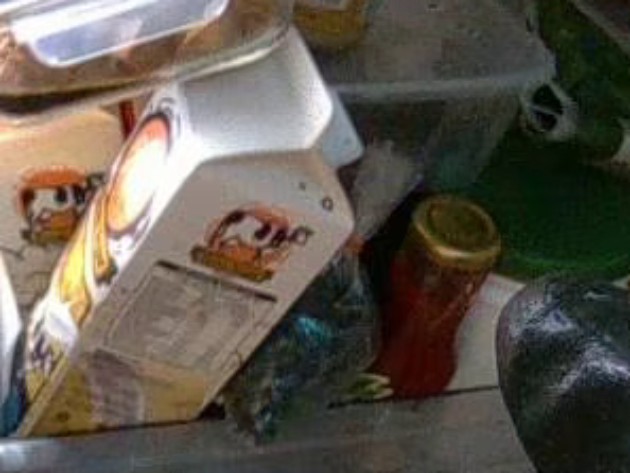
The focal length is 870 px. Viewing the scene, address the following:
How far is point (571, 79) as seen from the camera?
388mm

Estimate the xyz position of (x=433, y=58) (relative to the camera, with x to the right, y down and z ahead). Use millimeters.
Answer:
(48, -74, 375)

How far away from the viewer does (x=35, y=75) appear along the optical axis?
274 millimetres

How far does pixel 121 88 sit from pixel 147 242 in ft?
0.178

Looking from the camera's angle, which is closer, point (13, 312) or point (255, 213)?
point (255, 213)

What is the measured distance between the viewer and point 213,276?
31.8cm

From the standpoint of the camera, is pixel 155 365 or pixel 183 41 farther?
pixel 155 365

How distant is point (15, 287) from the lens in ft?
1.295

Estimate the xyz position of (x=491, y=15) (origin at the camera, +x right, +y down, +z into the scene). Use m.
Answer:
(0.075, -0.096, 0.401)

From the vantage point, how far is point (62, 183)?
0.371 m

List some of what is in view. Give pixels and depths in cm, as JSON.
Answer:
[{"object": "red-capped jar", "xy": [435, 287], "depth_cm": 37.3}, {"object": "tilted milk carton", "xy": [189, 251], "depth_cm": 30.8}]

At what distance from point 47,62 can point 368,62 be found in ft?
0.476

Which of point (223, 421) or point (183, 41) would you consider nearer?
point (183, 41)

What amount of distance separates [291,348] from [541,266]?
0.379 feet

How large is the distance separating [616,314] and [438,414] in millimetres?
343

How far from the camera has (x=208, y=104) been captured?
12.03 inches

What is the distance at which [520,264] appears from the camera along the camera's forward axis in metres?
0.389

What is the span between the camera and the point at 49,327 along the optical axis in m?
0.351
